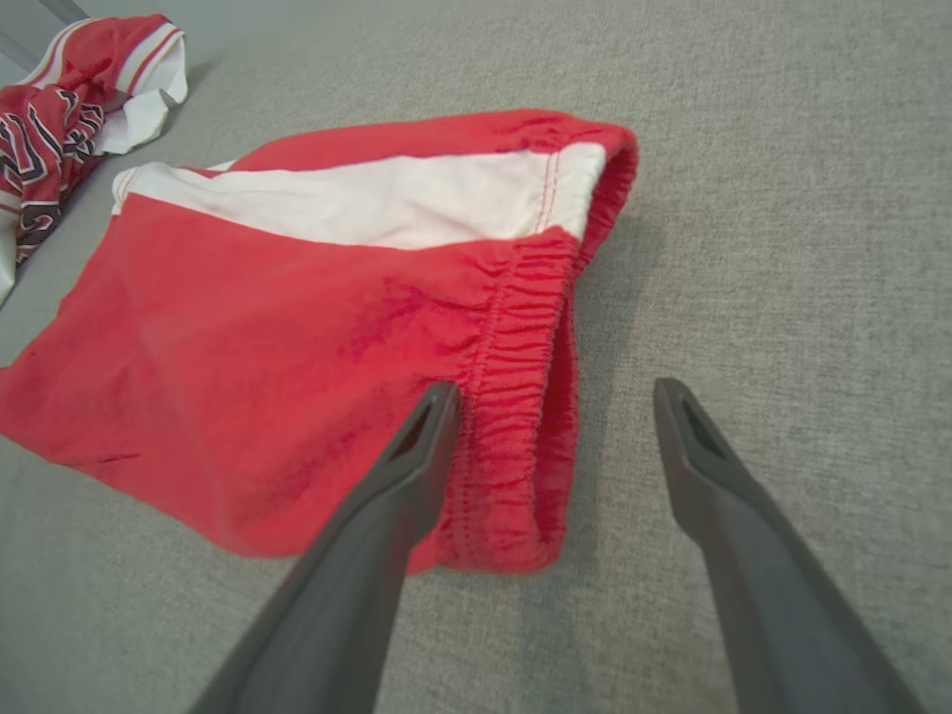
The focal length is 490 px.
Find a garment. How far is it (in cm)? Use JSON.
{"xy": [300, 338], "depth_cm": 14.7}
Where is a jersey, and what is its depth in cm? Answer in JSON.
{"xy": [34, 130], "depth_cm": 32.8}
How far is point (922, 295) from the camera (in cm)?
11.4
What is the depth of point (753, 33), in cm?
17.0
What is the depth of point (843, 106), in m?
0.143
